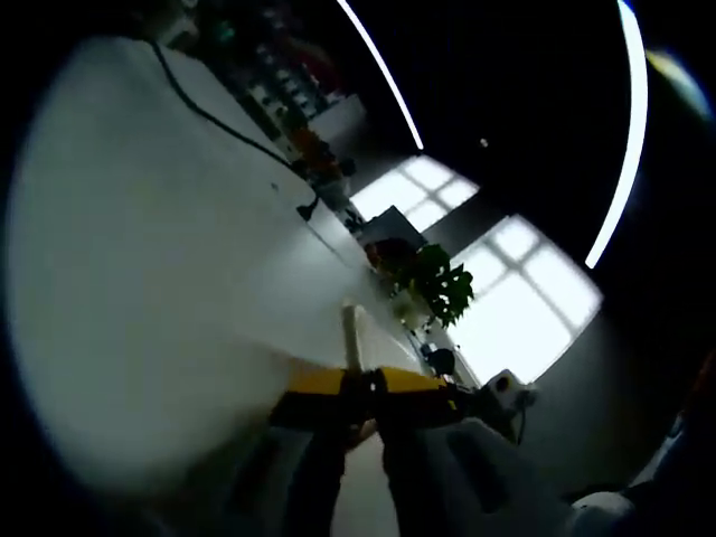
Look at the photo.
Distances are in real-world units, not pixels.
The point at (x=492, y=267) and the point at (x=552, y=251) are 84 centimeters apart.
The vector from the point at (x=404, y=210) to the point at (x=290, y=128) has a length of 214 centimeters.
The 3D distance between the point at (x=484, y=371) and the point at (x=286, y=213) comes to 244 centimeters.
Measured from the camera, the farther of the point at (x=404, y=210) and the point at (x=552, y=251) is the point at (x=404, y=210).
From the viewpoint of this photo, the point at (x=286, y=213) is 39 centimeters away.
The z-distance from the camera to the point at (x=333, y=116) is 424 centimeters.
